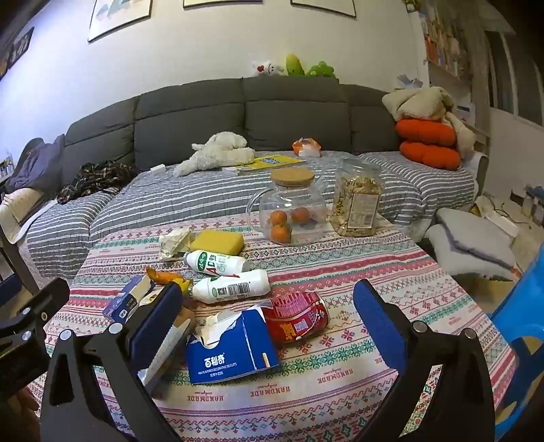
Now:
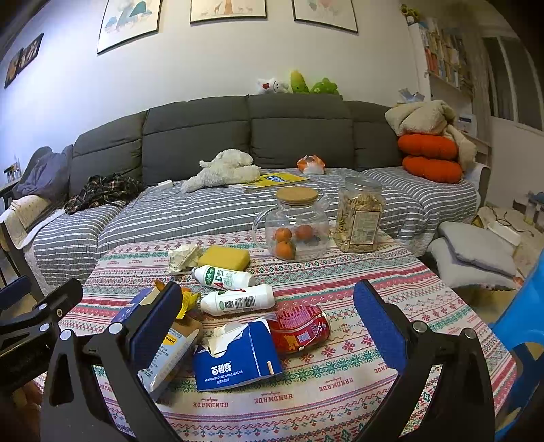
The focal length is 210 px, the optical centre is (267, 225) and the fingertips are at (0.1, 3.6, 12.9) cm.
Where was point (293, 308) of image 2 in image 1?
[290, 295]
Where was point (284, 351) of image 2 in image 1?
[281, 341]
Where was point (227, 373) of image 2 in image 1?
[220, 366]
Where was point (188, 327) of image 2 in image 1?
[180, 317]
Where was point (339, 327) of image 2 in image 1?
[338, 315]
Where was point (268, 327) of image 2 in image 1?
[263, 316]
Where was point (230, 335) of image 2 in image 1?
[223, 324]
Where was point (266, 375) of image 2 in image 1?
[261, 367]
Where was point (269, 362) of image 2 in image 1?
[265, 354]
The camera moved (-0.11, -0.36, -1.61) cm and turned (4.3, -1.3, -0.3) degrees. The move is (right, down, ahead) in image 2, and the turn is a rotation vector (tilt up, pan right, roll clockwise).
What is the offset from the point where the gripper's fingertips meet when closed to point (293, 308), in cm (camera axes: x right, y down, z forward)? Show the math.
In image 1: (290, 295)
Lens distortion: small
With the camera's turn undone = (290, 295) rotated by (-4.3, 1.3, 0.3) degrees = (295, 313)
Shift in y = 313 − 308 = 5 px, too small to triangulate
Depth by eye ≈ 26.1 cm
Right of the camera ≈ 3.5 cm
Down from the camera ≈ 11.1 cm
Offset = (right, down, depth) − fingertips = (3.5, 11.1, 26.1) − (0.1, 3.6, 12.9) = (3.4, 7.5, 13.2) cm
Between the fingers? no
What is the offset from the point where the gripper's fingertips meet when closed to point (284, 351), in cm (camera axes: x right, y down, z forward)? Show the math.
In image 1: (281, 341)
Lens distortion: too large to triangulate
Depth by eye ≈ 20.6 cm
Right of the camera ≈ 2.0 cm
Down from the camera ≈ 14.3 cm
Offset = (right, down, depth) − fingertips = (2.0, 14.3, 20.6) − (0.1, 3.6, 12.9) = (1.9, 10.7, 7.7) cm
Between the fingers? no
